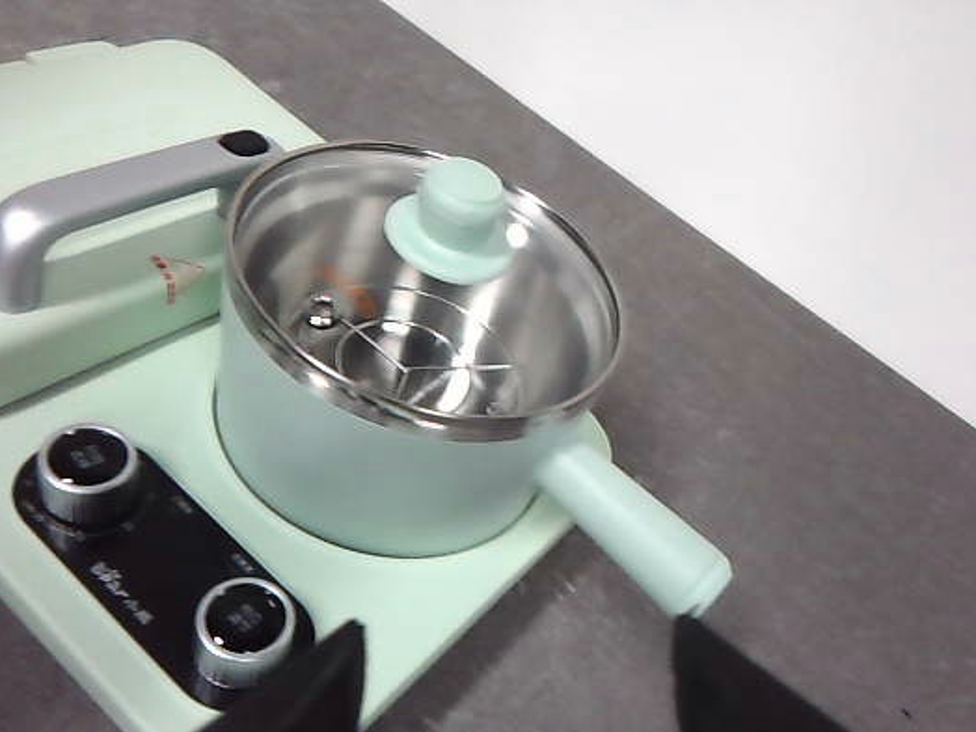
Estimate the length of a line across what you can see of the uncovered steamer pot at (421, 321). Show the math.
Actual span ≈ 16.9 cm
Edge pixels: (328, 537), (407, 148)
Span in the image = √((407 − 328)² + (537 − 148)²) = 397 px
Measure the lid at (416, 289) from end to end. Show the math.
Actual span ≈ 15.1 cm
Edge pixels: (231, 248), (617, 335)
Span in the image = √((617 − 231)² + (335 − 248)²) = 396 px
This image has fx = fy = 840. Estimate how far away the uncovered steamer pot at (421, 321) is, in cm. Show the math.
Depth = focal length × actual span ÷ span in the image = 840 × 16.9 ÷ 397 = 35.8 cm
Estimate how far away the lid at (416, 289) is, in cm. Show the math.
Depth = focal length × actual span ÷ span in the image = 840 × 15.1 ÷ 396 = 32.0 cm
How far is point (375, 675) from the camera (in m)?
0.31
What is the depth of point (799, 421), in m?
0.59
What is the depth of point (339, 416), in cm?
28.6
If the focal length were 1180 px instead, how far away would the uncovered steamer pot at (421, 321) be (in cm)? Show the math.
Depth = focal length × actual span ÷ span in the image = 1180 × 16.9 ÷ 397 = 50.2 cm
